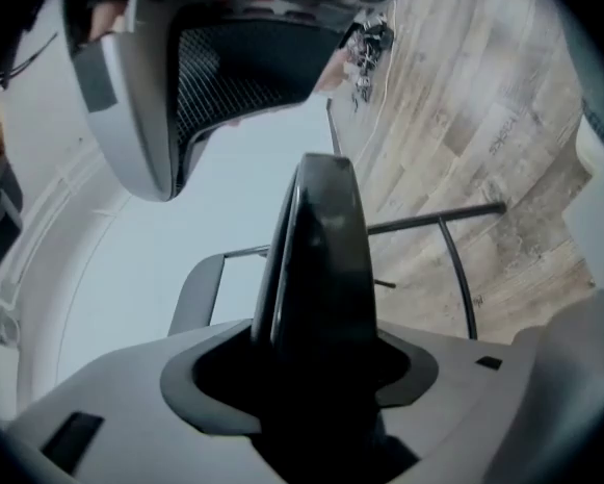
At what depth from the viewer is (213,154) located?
158.6 centimetres

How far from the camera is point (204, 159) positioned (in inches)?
59.73

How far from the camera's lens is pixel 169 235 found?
2.992ft

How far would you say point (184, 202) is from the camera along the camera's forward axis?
3.639 ft

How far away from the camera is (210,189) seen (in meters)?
1.213

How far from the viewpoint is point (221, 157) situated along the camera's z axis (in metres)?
1.537

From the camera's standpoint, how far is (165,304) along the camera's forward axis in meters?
0.700

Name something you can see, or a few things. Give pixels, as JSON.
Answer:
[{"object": "flat black chair panel", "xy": [319, 259]}]

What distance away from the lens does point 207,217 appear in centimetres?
103.8
